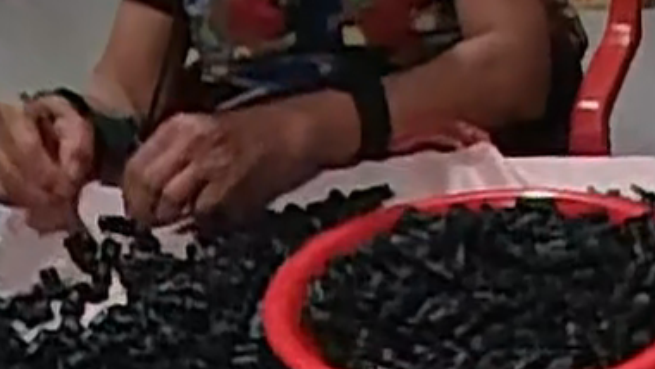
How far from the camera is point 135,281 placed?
0.867 metres

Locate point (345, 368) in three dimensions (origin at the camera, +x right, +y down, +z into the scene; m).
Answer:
(0.010, 0.101, 0.699)

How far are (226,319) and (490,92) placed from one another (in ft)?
1.374

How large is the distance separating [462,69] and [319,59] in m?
0.162

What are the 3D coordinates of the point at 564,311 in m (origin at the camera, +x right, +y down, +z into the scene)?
(0.133, 0.071, 0.710)

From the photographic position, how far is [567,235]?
793 mm

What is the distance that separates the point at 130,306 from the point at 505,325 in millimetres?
261

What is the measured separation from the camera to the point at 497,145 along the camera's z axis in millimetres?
977

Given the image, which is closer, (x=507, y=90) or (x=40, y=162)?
(x=40, y=162)

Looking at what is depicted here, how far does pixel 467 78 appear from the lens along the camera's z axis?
3.503 ft

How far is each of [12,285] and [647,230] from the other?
1.413ft

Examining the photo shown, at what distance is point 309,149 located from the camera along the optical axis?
101.5 cm

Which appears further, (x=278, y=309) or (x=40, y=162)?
(x=40, y=162)

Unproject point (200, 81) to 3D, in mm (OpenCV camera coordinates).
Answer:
(-123, -100, 1253)

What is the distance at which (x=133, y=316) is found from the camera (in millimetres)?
810

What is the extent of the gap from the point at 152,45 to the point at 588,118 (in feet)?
1.381

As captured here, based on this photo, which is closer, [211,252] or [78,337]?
[78,337]

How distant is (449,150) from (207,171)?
0.203m

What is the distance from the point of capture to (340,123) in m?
1.007

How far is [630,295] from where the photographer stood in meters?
0.723

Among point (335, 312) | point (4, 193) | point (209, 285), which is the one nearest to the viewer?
point (335, 312)

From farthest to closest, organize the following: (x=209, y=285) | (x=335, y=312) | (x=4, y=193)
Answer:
(x=4, y=193), (x=209, y=285), (x=335, y=312)

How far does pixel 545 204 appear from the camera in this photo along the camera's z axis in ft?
2.765
